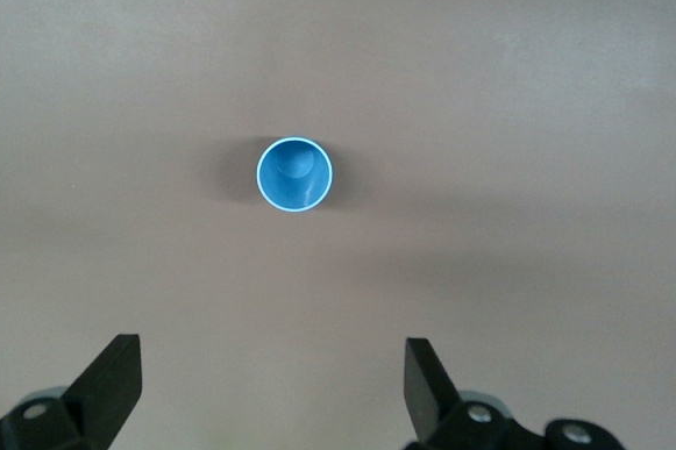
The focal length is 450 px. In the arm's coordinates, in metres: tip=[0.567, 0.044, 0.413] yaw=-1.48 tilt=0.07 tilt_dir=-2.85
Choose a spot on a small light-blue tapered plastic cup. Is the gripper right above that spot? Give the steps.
Small light-blue tapered plastic cup: at (294, 169)
Going straight down, the gripper lands at: (290, 170)
Gap right in the image ≈ 0.006 m
Gap up in the image ≈ 0.001 m
Image right, in the arm's axes = (cos(yaw), sin(yaw)) = (cos(-1.48), sin(-1.48)) = (0.091, -0.996)
Image up, in the arm's axes = (-sin(yaw), cos(yaw)) = (0.996, 0.091)
Move = gap right × image right + gap up × image up = 0.006 × (0.091, -0.996) + 0.001 × (0.996, 0.091) = (0.002, -0.006) m
Goal = tip + move = (0.567, 0.044) + (0.002, -0.006) = (0.569, 0.038) m
Distance to move = √(0.002² + (-0.006)²) = 0.006 m
Lined up (within 0.02 m)? 0.006 < 0.02, so yes
